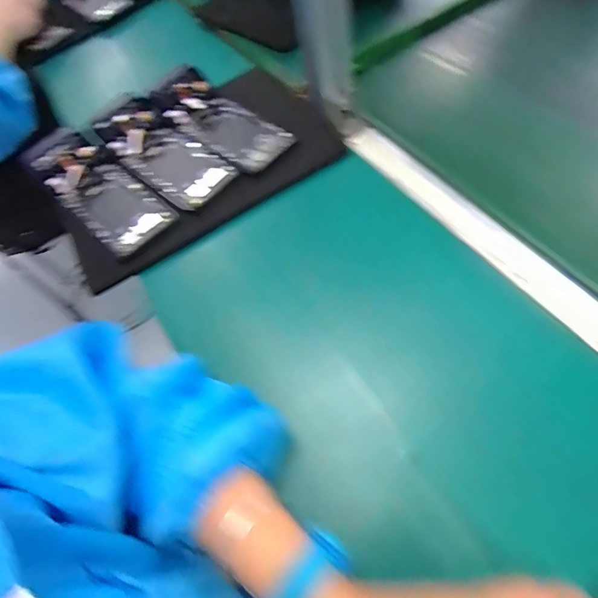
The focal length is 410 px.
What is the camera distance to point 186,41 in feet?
3.288

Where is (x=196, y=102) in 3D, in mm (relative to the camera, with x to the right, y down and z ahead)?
(-139, -264, 549)

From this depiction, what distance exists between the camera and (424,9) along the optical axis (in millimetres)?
671

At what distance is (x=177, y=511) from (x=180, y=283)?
0.961 ft

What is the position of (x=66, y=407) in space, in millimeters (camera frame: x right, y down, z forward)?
(-142, 66, 248)

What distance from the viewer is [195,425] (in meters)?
0.273

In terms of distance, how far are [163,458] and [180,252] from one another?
0.895 ft

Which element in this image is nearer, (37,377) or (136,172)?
(37,377)

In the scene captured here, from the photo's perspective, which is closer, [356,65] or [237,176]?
[237,176]

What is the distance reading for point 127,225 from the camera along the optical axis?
481 millimetres

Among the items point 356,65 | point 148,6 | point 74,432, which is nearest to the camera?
point 74,432

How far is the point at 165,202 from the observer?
49.3cm

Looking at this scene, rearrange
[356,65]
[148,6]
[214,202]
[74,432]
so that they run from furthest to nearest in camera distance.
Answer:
1. [148,6]
2. [356,65]
3. [214,202]
4. [74,432]

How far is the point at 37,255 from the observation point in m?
1.035

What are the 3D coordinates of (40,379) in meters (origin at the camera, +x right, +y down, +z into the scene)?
(-0.164, 0.051, 0.259)

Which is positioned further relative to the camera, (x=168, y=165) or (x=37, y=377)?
(x=168, y=165)

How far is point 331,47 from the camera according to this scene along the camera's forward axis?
0.450m

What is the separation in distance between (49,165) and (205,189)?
21.7cm

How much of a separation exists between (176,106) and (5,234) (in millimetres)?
655

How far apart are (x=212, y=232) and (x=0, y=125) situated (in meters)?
0.535

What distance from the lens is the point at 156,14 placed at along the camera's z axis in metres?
0.843

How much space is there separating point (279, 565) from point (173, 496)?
7.6 cm

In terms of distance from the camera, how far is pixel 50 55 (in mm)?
783
